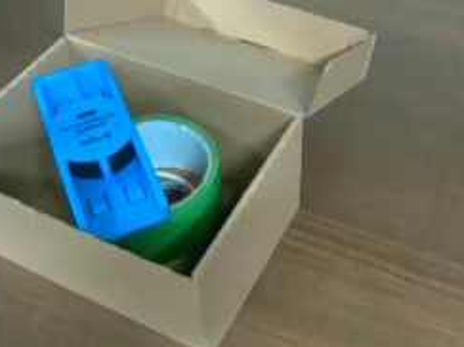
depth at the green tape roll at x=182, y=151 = 43 centimeters
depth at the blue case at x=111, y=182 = 38 centimeters
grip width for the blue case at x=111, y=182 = 5 centimeters
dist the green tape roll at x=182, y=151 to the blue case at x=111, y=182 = 7 centimeters
